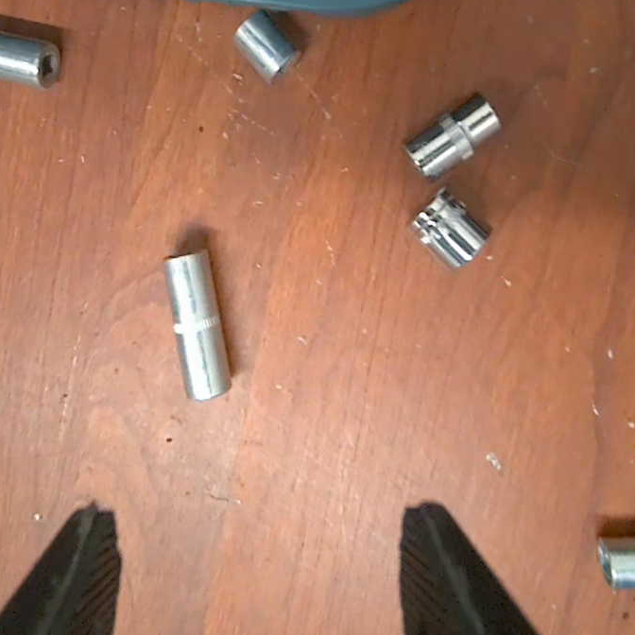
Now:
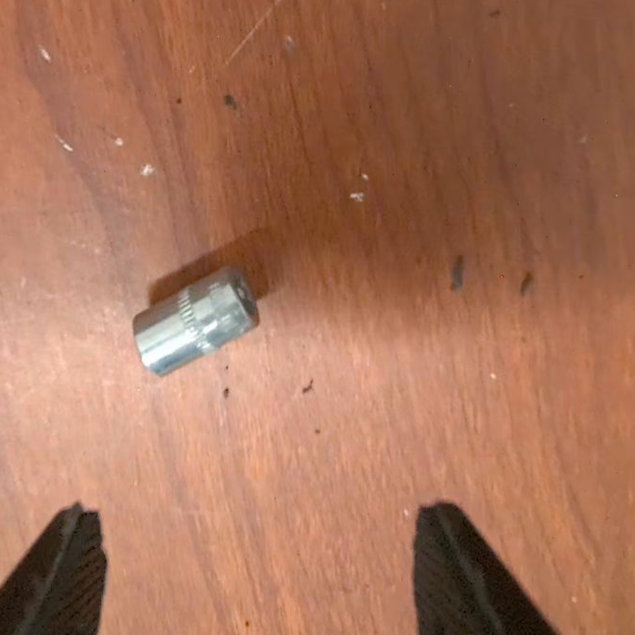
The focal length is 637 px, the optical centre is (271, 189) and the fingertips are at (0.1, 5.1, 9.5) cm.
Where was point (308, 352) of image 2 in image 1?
out of view
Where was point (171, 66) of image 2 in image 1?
out of view
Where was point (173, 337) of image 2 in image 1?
out of view
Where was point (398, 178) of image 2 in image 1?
out of view
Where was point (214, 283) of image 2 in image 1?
out of view
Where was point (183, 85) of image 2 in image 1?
out of view
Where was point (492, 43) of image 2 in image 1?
out of view
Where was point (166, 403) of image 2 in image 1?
[578, 602]
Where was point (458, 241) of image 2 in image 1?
out of view
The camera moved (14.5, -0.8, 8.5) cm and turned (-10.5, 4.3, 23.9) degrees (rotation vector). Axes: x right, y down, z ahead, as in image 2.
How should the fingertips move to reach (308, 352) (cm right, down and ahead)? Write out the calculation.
In image 1: out of view, so can't triangulate
Depth ≈ 14.6 cm
Right of the camera ≈ 0.9 cm
Down from the camera ≈ 3.5 cm
Offset = (right, down, depth) - fingertips = (0.9, 3.5, 14.6) - (0.1, 5.1, 9.5) = (0.8, -1.6, 5.1) cm
Between the fingers? no
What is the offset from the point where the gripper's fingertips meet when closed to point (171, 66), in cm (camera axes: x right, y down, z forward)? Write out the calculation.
In image 1: out of view, so can't triangulate
Depth ≈ 13.2 cm
Right of the camera ≈ -2.1 cm
Down from the camera ≈ -2.4 cm
Offset = (right, down, depth) - fingertips = (-2.1, -2.4, 13.2) - (0.1, 5.1, 9.5) = (-2.2, -7.5, 3.7) cm
Between the fingers? no
